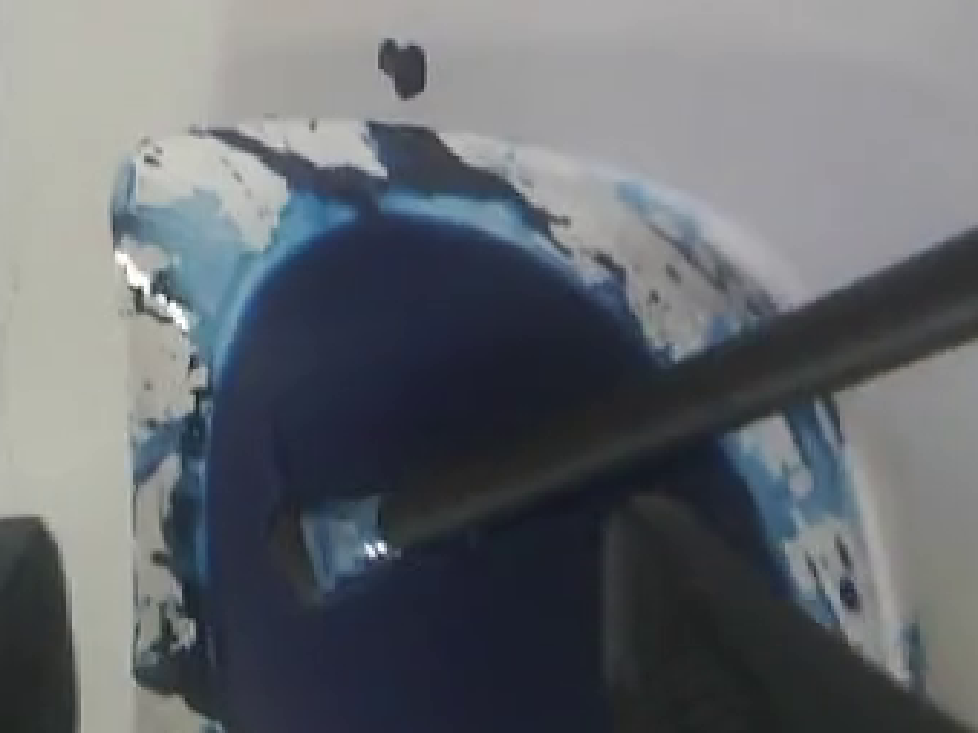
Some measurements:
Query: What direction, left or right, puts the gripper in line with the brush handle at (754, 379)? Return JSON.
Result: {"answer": "right"}
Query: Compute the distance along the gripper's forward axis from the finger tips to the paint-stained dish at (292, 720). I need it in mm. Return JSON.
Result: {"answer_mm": 180}
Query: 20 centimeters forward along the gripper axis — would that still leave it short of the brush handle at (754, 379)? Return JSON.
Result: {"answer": false}
